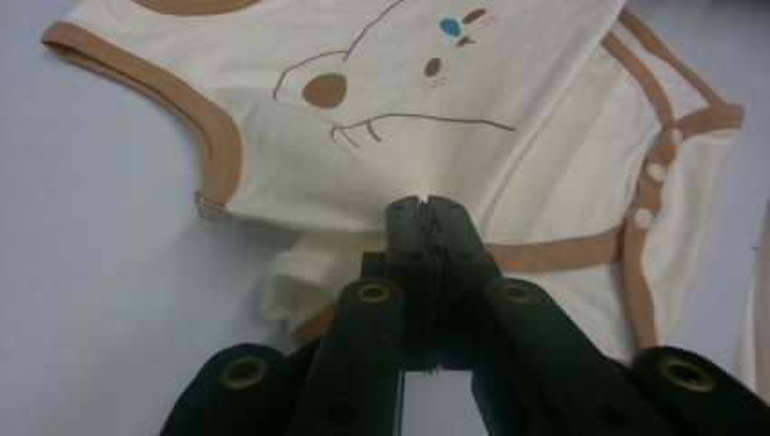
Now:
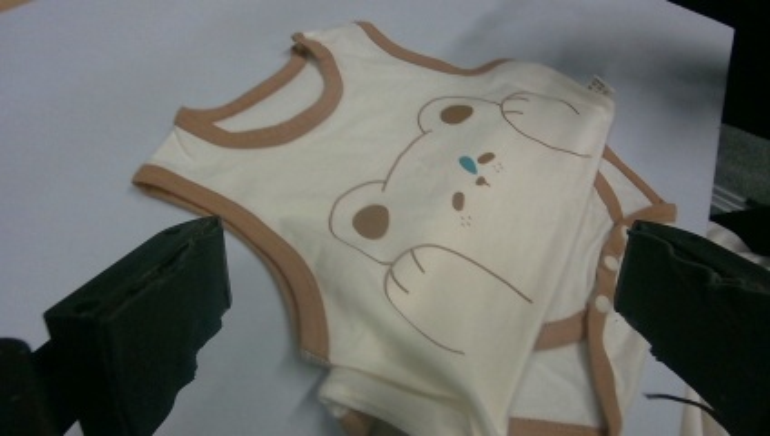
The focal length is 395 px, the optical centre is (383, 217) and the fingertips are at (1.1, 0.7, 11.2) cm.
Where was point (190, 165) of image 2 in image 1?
[117, 30]
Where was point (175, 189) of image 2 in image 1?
[92, 52]
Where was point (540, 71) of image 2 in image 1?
out of view
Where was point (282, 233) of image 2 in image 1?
[216, 101]
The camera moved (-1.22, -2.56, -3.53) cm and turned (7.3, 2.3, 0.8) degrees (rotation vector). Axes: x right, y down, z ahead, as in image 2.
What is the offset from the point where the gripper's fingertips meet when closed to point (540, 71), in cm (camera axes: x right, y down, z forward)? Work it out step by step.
In image 1: out of view, so can't triangulate
Estimated depth ≈ 30.6 cm
Right of the camera ≈ 12.3 cm
Down from the camera ≈ -11.4 cm
From the fingertips = (right, down, depth) − fingertips = (12.3, -11.4, 30.6) − (1.1, 0.7, 11.2) = (11.2, -12.1, 19.4) cm
Would closing now pinch that exact spot? no
